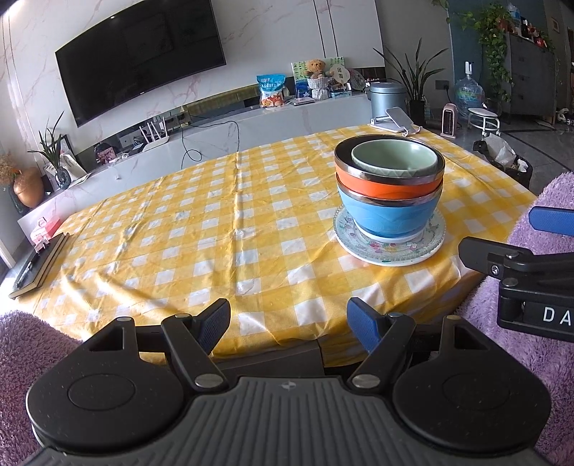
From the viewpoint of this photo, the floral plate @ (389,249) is 29.4 centimeters away.
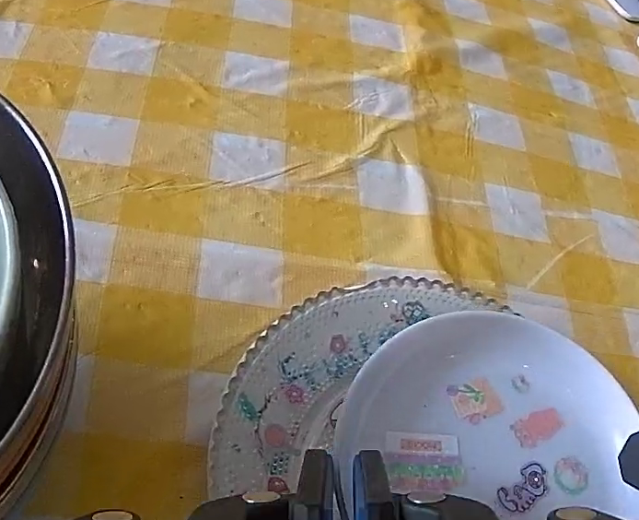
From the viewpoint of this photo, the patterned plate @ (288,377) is 21.9 centimeters away.
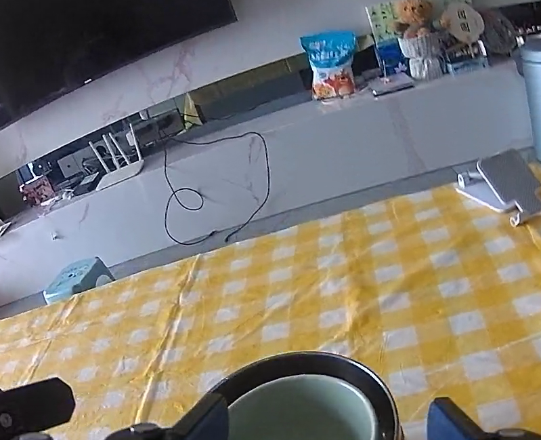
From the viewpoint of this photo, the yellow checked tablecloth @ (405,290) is 51.1 centimeters away.
